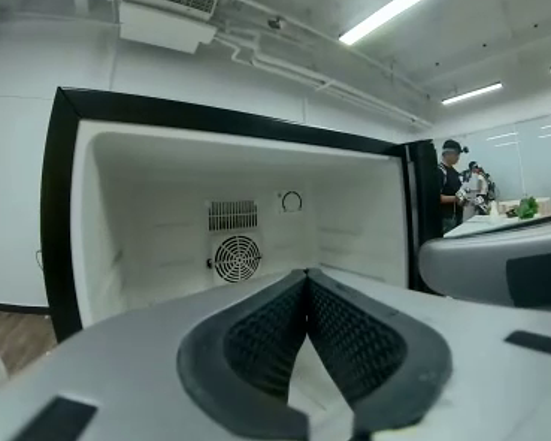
What's the distance from my viewpoint to the round fan? Measure in millimeters.

390 millimetres.

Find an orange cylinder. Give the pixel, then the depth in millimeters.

No orange cylinder in view, so I can't say.

